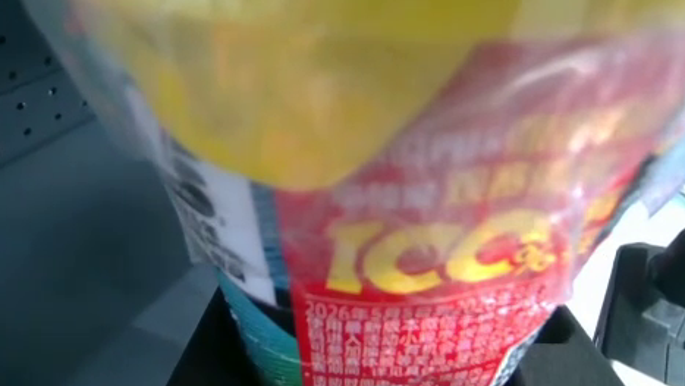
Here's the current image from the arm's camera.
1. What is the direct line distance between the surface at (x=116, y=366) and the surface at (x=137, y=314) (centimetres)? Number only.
3.3
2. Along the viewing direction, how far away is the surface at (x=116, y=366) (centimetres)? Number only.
25.3
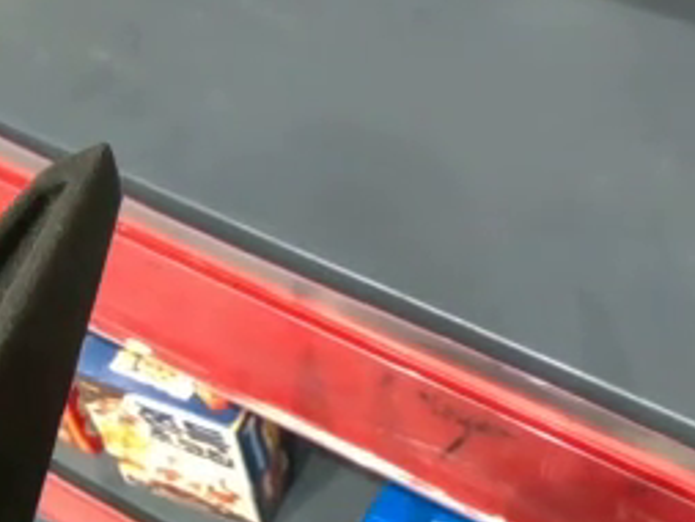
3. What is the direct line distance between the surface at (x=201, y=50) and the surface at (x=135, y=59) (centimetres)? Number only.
2.2
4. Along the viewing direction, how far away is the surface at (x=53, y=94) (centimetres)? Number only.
29.8
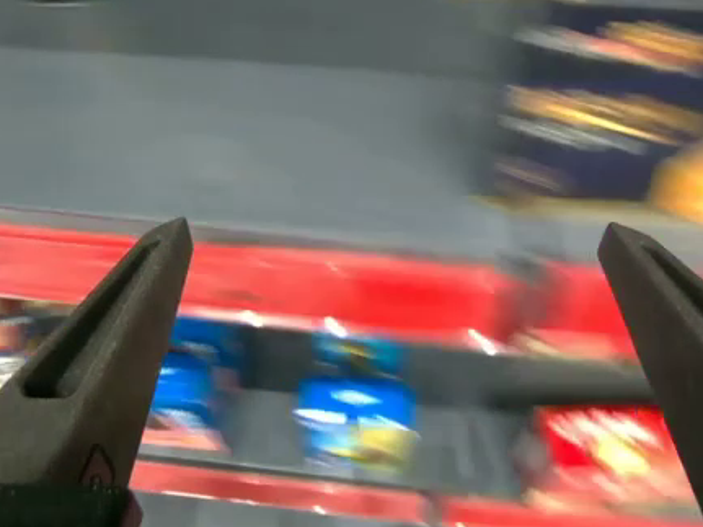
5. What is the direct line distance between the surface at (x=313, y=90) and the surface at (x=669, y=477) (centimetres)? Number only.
42.1
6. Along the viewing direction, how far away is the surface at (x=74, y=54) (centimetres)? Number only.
34.5
